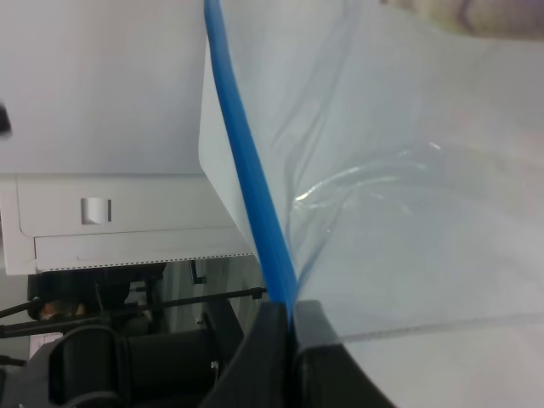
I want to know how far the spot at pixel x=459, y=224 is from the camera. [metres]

Roughly 0.287 metres.

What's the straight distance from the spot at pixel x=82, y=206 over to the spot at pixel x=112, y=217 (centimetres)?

Estimated: 8.0 centimetres.

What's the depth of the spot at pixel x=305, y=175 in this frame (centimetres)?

Its depth is about 42.9 centimetres.

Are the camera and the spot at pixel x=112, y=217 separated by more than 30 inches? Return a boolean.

true

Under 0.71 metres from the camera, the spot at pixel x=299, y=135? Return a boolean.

true

